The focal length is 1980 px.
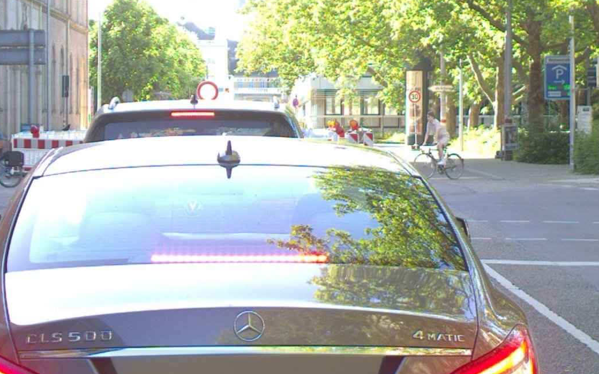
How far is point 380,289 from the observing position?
5281 mm

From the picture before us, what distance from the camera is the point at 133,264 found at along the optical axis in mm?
5561

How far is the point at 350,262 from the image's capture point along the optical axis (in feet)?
18.2

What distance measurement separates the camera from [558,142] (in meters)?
67.6

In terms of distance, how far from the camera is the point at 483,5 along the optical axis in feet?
238

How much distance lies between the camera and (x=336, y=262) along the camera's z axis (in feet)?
18.2

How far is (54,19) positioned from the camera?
7551cm

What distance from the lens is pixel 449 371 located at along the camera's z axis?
5168mm
